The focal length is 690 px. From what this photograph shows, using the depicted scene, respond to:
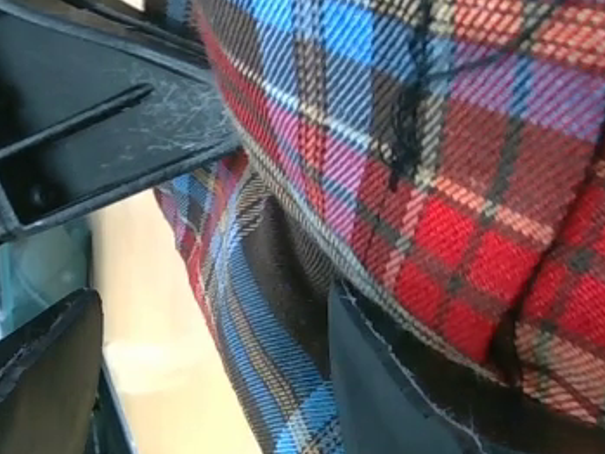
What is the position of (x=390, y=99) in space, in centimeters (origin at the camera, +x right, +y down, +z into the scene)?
(1.2, -1.7, 9.3)

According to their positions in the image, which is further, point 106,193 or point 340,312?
point 106,193

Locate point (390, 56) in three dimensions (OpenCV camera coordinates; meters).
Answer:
(0.011, -0.022, 0.089)

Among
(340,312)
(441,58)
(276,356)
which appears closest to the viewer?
(441,58)

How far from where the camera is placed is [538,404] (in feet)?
0.286

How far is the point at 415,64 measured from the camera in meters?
0.088

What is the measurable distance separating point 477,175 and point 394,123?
0.52 inches

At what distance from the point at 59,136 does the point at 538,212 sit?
13.5 centimetres

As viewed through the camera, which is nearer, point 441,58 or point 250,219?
point 441,58

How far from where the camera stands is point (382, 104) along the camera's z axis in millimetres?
95

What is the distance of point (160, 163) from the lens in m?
0.178

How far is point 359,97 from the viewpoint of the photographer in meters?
0.095

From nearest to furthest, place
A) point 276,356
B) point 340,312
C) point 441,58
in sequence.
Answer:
point 441,58 → point 340,312 → point 276,356

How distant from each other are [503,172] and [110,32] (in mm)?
116

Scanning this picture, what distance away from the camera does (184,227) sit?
236 millimetres

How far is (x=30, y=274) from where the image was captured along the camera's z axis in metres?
0.536

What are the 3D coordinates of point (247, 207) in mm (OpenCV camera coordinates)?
(-15, -5, 180)

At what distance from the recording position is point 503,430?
7.4 cm

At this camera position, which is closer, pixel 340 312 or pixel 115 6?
pixel 340 312

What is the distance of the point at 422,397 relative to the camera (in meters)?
0.087

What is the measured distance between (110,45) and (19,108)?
35mm

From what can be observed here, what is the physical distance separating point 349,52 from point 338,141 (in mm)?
14
